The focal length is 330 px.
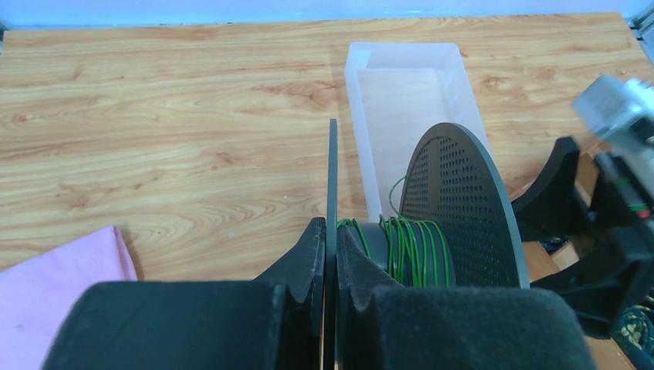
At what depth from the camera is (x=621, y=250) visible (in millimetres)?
185

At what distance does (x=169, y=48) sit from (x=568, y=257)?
66.2 cm

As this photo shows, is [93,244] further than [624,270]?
Yes

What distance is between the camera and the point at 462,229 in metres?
0.15

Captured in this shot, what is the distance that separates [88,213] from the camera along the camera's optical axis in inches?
15.86

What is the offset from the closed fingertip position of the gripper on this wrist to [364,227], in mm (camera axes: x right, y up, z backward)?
(17, -2, -27)

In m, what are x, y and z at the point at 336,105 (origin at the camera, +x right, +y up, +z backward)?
(0.006, 0.126, -0.508)

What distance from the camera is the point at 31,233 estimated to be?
0.39 metres

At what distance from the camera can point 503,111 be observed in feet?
1.80

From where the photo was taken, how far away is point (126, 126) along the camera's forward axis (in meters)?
0.45

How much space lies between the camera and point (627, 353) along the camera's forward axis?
0.38 meters

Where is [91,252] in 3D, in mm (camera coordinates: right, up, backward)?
(-260, -69, -355)

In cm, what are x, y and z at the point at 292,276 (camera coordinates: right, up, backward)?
(-1.0, -2.2, -8.5)

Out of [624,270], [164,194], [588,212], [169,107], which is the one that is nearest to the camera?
[624,270]

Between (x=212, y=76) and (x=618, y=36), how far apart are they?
0.78 metres

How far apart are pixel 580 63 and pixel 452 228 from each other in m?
0.67

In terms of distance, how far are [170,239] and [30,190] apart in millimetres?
182

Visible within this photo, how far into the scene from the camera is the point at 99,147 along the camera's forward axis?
1.423 feet

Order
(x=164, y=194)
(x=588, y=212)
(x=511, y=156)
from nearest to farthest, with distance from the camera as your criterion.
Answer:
(x=588, y=212)
(x=164, y=194)
(x=511, y=156)

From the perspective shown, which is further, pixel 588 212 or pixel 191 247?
pixel 191 247

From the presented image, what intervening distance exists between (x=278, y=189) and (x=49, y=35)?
0.41 meters

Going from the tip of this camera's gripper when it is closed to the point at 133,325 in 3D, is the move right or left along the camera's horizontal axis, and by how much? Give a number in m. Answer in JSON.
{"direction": "left", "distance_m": 0.018}

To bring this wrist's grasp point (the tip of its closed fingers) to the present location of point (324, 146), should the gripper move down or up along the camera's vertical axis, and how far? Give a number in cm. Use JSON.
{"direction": "up", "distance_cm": 7.8}

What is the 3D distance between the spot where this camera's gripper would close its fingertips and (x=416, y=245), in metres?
0.04

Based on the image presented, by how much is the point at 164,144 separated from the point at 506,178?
496mm

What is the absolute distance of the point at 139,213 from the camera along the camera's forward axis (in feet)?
1.35

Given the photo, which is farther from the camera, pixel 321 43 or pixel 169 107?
pixel 321 43
